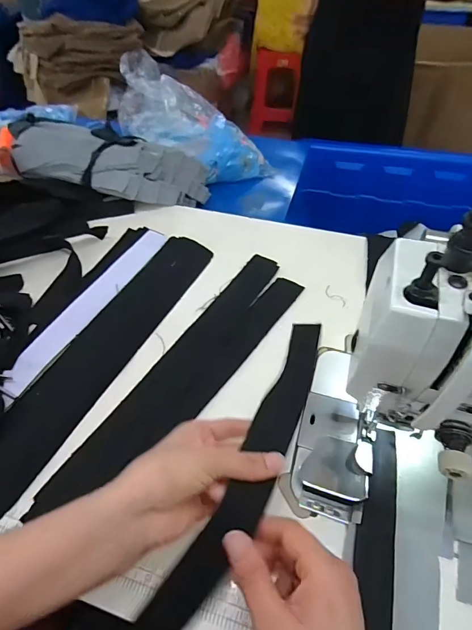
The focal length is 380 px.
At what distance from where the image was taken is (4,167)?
2.354ft

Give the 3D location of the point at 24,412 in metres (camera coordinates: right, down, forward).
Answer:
(-0.224, 0.103, 0.403)

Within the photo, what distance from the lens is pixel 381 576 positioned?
30.0cm

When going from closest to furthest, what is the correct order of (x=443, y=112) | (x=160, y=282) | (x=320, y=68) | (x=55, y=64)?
(x=160, y=282) → (x=320, y=68) → (x=443, y=112) → (x=55, y=64)

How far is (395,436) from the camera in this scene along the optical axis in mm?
376

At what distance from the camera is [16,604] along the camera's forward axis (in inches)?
9.12

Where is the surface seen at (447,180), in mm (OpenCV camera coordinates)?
(567, -359, 1020)

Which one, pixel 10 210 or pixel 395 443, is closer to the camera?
pixel 395 443

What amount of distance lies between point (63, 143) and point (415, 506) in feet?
2.472

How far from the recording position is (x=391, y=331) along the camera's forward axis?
222 mm

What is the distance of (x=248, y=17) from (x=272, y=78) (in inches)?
22.38

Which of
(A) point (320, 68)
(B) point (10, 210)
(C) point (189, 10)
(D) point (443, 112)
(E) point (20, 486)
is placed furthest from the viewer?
(C) point (189, 10)

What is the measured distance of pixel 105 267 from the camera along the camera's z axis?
21.65 inches

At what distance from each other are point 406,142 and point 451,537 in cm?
161.3

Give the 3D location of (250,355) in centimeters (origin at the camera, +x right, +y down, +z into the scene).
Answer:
(1.7, 4.7, 45.0)

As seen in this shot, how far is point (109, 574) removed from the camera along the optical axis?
247 millimetres

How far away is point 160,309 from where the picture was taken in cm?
50.0

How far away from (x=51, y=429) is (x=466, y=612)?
1.294ft

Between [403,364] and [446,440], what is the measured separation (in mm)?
73

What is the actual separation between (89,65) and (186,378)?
1902mm

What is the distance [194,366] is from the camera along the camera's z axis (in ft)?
1.447

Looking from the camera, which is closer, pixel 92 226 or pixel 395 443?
pixel 395 443

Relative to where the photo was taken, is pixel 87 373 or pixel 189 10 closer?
pixel 87 373
